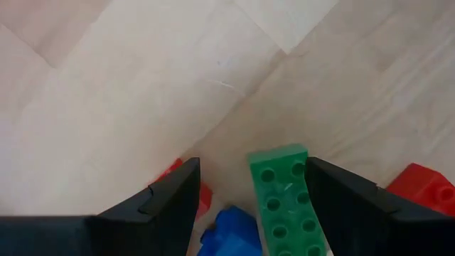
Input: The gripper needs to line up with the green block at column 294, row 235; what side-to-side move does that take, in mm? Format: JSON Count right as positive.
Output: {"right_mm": 27}
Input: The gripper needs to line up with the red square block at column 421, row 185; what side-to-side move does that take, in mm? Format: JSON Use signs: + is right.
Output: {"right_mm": 98}
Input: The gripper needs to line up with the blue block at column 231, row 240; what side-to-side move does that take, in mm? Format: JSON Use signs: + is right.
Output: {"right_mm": -9}
